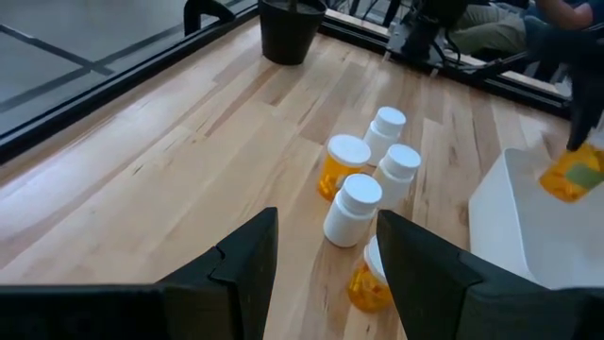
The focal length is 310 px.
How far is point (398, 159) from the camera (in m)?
0.316
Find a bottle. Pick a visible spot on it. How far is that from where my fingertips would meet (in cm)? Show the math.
Where the fingertips would meet: pixel (332, 226), depth ≈ 11.0 cm
Bottle: pixel (351, 212), depth ≈ 27.8 cm
Forward = object depth - fingertip depth = 27.8 - 11.0 = 16.8 cm
Right of the fingertips ≈ 3.3 cm
Down from the fingertips ≈ 1.8 cm
Straight-line distance = √(forward² + right² + down²) = √(16.8² + 3.3² + 1.8²) = 17.2 cm
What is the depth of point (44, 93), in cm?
171.9
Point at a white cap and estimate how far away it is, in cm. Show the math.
Position in the image: (349, 150)
Edge pixels: (328, 145), (370, 156)
Size in the image = √((370 - 328)² + (156 - 145)²) = 43 px
True size ≈ 4.5 cm
Depth = focal length × true size / size in the image = 310 × 4.5 / 43 = 32.4 cm
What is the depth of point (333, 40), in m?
0.692
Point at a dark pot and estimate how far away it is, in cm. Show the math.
Position in the image: (288, 27)
Edge pixels: (261, 32), (315, 32)
Size in the image = 315 - 261 = 54 px
True size ≈ 9.4 cm
Depth = focal length × true size / size in the image = 310 × 9.4 / 54 = 54.0 cm
